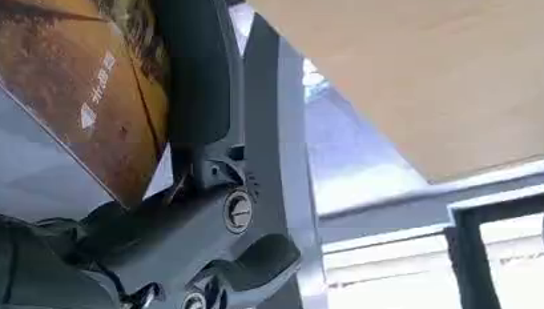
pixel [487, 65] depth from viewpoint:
0.39 meters
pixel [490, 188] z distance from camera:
3.19 meters
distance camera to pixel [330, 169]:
2.74 meters
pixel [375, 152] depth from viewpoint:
2.58 meters
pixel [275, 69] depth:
1.38 meters
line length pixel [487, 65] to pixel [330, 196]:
2.73 meters
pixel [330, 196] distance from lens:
3.10 meters
